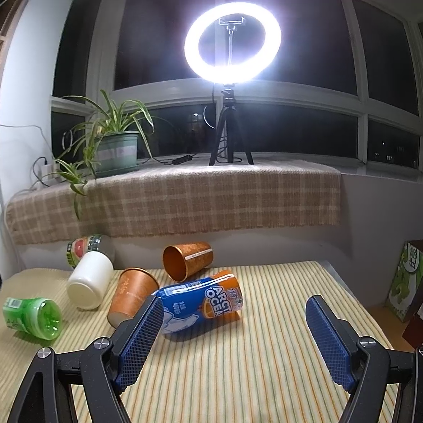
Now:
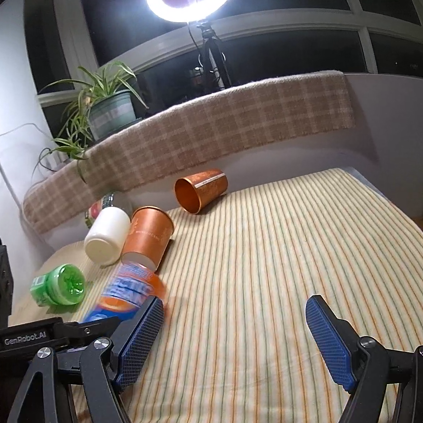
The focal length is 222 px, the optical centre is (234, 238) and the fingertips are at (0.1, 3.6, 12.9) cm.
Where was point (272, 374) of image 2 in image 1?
out of view
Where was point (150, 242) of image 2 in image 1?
[136, 304]
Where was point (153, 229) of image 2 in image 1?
[141, 292]
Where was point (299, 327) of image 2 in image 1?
[271, 404]
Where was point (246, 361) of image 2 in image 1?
out of view
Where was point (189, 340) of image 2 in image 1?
[173, 404]
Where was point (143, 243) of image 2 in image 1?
[130, 306]
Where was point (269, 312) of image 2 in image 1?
[246, 389]
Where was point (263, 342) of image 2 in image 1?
[240, 413]
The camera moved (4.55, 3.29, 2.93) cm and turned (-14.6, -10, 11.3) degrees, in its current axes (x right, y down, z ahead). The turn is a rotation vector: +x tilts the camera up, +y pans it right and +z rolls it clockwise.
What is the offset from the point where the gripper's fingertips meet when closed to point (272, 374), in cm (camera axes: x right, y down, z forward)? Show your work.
Match in image 1: out of view, so can't triangulate
Depth ≈ 15.2 cm
Right of the camera ≈ 3.1 cm
Down from the camera ≈ 10.9 cm
From the fingertips = (right, down, depth) − fingertips = (3.1, 10.9, 15.2) − (0.1, 3.6, 12.9) = (3.0, 7.3, 2.3) cm
Between the fingers? no
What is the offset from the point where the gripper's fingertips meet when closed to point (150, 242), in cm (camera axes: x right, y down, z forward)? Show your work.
Match in image 1: (136, 304)
Lens distortion: too large to triangulate
Depth ≈ 27.9 cm
Right of the camera ≈ -11.2 cm
Down from the camera ≈ 0.5 cm
From the fingertips = (right, down, depth) − fingertips = (-11.2, 0.5, 27.9) − (0.1, 3.6, 12.9) = (-11.3, -3.1, 15.0) cm
Between the fingers? no
